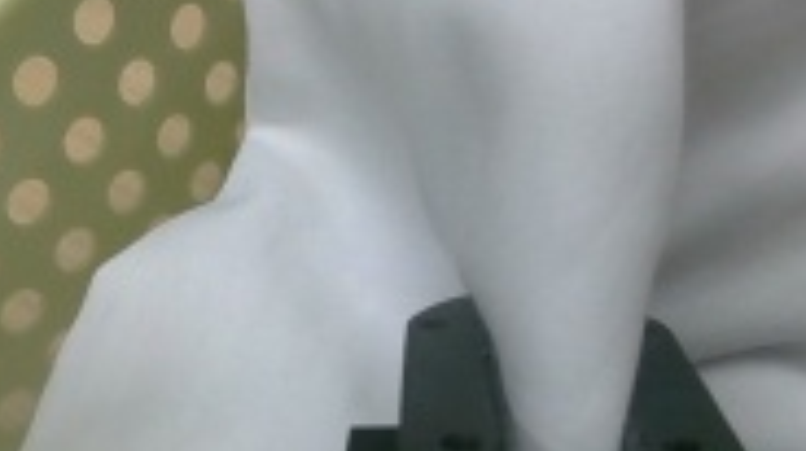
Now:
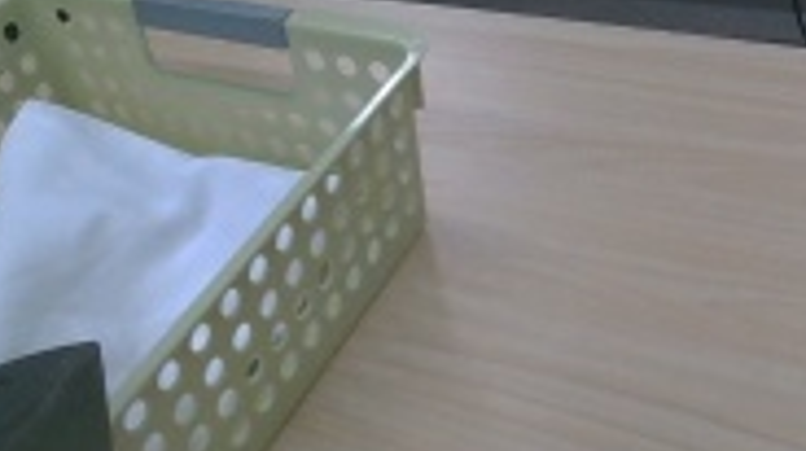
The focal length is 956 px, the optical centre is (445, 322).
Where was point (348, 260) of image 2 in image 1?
out of view
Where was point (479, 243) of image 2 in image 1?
out of view
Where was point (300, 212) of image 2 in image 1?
out of view
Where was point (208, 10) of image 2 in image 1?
out of view
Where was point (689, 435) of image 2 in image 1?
out of view
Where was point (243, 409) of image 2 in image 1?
out of view
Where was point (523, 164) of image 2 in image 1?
out of view
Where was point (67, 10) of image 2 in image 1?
out of view
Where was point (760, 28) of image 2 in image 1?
out of view
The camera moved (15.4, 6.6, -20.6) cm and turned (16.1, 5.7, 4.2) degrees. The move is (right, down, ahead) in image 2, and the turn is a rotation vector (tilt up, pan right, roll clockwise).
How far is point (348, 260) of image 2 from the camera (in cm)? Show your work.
Match in image 1: out of view, so can't triangulate
Depth by eye ≈ 34.2 cm
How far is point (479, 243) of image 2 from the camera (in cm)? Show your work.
Match in image 1: out of view, so can't triangulate
Depth by eye ≈ 39.0 cm
